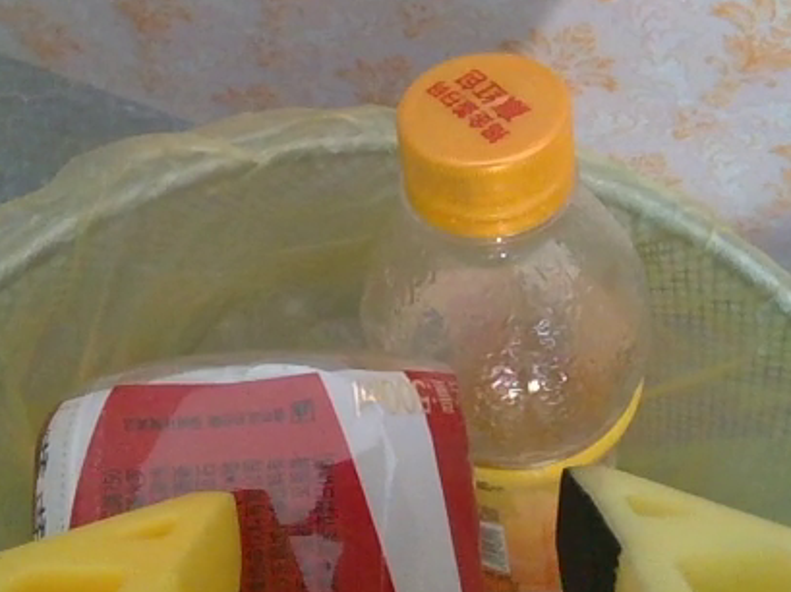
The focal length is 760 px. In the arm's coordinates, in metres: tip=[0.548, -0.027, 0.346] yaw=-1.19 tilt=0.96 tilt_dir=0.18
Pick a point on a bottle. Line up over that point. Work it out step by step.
Bottle: pixel (505, 275)
Going straight down, the gripper lands at: (375, 520)
Gap right in the image ≈ 0.029 m
Gap up in the image ≈ 0.045 m
Image right, in the arm's axes = (cos(yaw), sin(yaw)) = (cos(-1.19), sin(-1.19)) = (0.372, -0.928)
Image up, in the arm's axes = (-sin(yaw), cos(yaw)) = (0.928, 0.372)
Move = gap right * image right + gap up * image up = 0.029 * (0.372, -0.928) + 0.045 * (0.928, 0.372) = (0.053, -0.010) m
New position = tip + move = (0.548, -0.027) + (0.053, -0.010) = (0.601, -0.037) m
Distance to move = sqrt(0.053^2 + (-0.010)^2) = 0.054 m
Lined up to begin with (within 0.02 m)? 0.054 >= 0.02, so no
